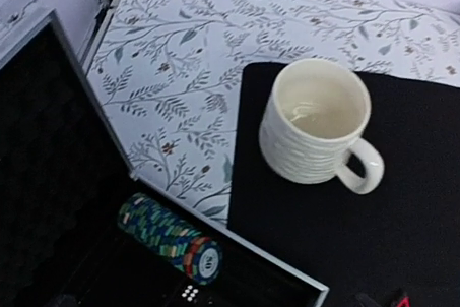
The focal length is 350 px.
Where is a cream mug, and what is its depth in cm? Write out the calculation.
Pixel: (317, 114)
Endpoints: (316, 182), (336, 65)
Apparent size = √((336 − 316)² + (182 − 65)²) = 119 px
Real size ≈ 11.5 cm
Depth = focal length × real size ÷ apparent size = 350 × 11.5 ÷ 119 = 33.8 cm
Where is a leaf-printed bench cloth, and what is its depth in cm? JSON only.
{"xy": [179, 43], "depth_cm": 44.6}
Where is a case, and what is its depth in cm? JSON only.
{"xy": [10, 176], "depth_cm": 18.3}
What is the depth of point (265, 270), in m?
0.284
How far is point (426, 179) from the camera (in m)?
0.334
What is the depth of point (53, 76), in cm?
17.1
